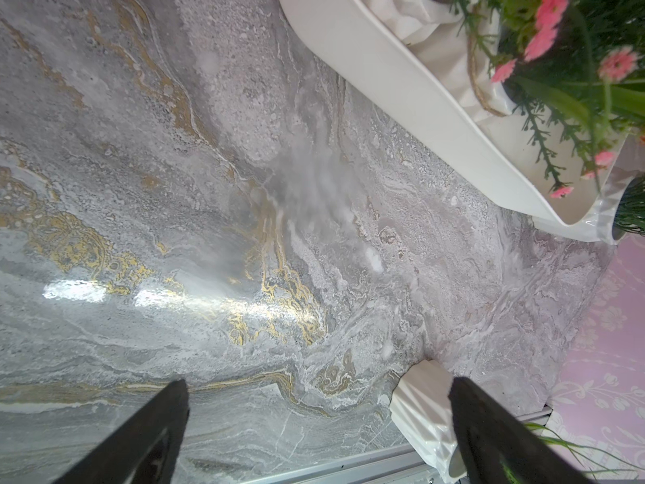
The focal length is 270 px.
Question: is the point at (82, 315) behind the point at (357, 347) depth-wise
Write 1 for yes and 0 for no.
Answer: 0

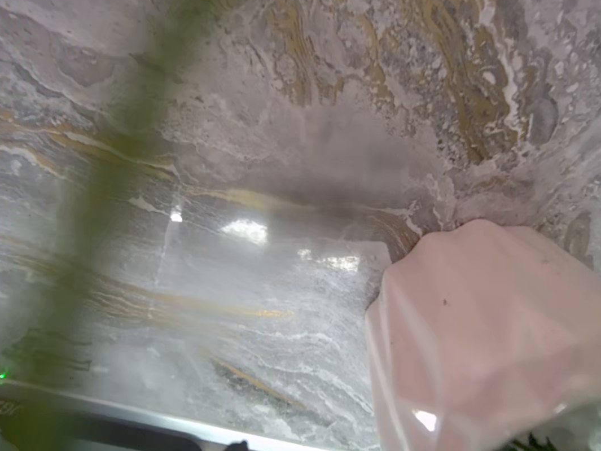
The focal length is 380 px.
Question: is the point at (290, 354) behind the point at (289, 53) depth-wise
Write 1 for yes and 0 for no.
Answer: 1

